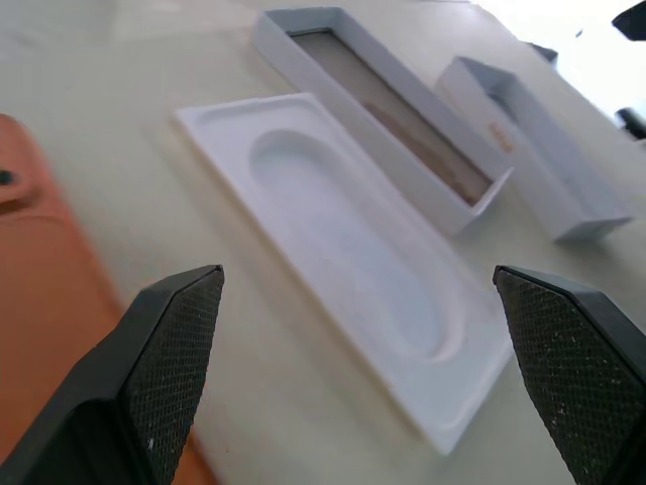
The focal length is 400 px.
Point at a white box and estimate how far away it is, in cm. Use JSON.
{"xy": [572, 201], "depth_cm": 31.1}
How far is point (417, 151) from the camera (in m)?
0.283
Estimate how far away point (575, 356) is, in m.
0.071
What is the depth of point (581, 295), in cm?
7.5
